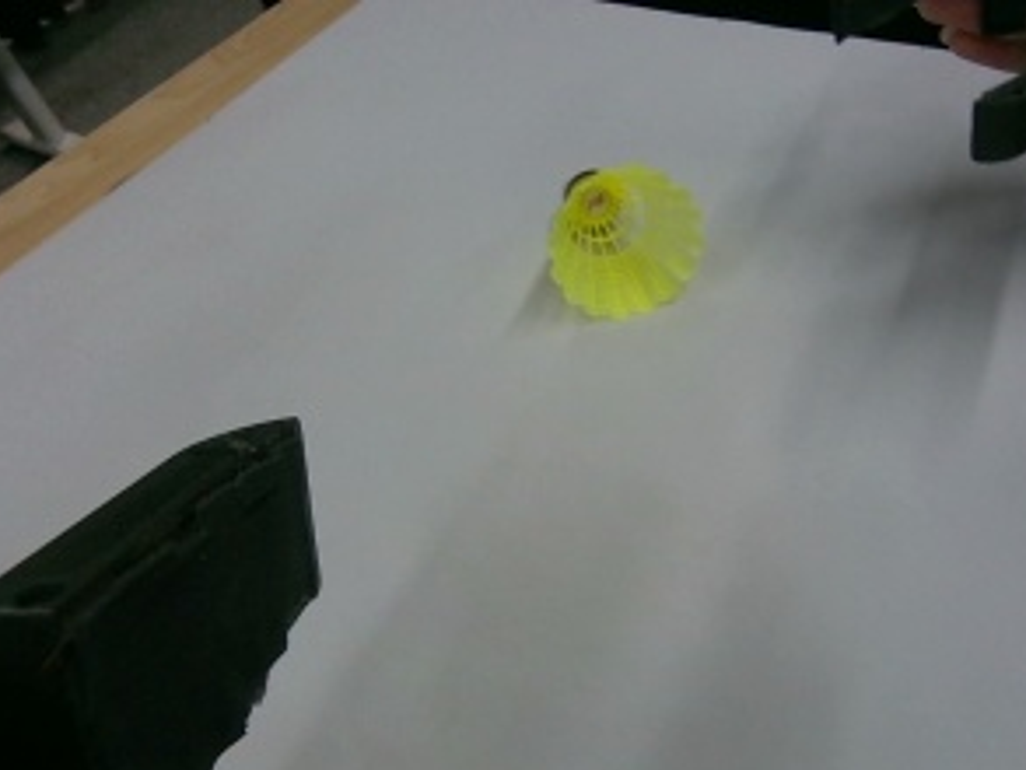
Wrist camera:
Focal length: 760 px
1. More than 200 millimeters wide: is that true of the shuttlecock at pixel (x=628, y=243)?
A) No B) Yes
A)
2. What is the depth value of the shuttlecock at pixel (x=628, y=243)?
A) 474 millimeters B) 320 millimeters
B)
